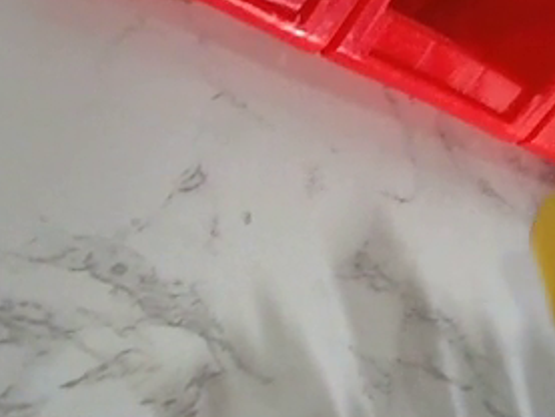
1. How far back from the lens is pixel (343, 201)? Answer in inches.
13.0 inches
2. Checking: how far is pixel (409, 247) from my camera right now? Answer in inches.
13.8 inches
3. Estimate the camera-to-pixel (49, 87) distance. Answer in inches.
10.1 inches
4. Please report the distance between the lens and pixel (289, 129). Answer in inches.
12.6 inches
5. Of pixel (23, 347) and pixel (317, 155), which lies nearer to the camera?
pixel (23, 347)
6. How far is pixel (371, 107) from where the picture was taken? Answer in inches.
13.8 inches
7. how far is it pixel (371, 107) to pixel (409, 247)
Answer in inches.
2.5 inches
